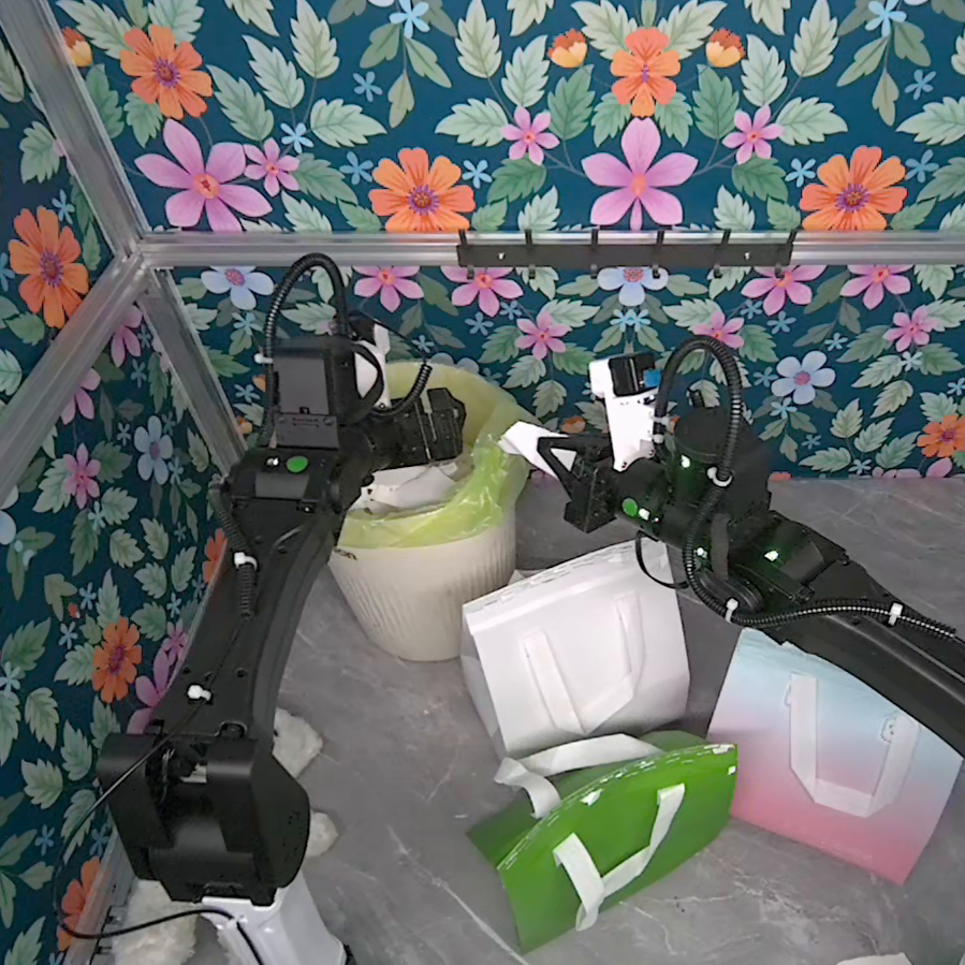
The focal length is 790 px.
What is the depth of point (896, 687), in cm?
52.0
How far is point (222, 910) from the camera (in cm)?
52.2
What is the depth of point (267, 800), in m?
0.479
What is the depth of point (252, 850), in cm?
47.3
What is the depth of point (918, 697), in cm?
50.9
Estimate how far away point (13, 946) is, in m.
0.781
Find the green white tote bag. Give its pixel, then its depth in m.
(591, 824), 0.683 m
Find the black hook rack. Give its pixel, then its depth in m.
(468, 256), 0.935 m
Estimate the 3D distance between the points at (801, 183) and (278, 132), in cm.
58.6
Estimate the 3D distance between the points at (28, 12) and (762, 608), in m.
0.885
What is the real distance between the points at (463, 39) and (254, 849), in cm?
76.5
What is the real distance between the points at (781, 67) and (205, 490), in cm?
94.1
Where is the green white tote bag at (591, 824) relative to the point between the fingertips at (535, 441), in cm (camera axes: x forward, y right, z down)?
-3.9, 5.2, 33.9
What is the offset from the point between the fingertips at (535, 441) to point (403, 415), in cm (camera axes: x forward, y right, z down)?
0.2, -12.2, -2.4
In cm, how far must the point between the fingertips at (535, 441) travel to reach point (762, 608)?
26.9
